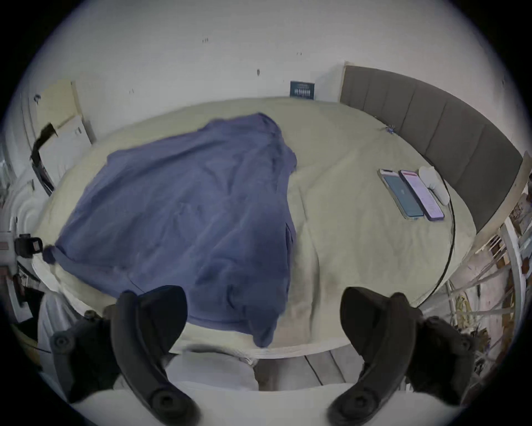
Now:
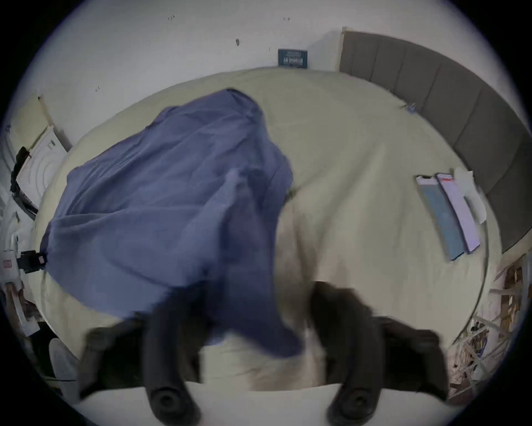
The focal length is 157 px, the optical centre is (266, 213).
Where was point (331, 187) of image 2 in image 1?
[321, 166]
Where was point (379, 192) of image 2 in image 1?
[350, 171]
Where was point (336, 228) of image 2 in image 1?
[323, 181]
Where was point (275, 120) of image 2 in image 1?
[292, 135]
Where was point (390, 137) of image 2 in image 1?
[366, 147]
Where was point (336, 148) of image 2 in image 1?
[327, 151]
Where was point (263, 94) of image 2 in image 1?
[283, 119]
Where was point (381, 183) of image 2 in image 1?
[352, 168]
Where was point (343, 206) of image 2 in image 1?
[328, 174]
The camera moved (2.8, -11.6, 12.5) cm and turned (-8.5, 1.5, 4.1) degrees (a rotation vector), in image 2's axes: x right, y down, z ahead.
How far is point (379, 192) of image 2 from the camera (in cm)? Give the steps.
In image 1: (350, 171)
Lens distortion: too large to triangulate
Depth by eye ≈ 15.1 cm
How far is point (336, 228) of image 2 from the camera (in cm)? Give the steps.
In image 1: (323, 181)
Lens distortion: too large to triangulate
Depth by eye ≈ 13.2 cm
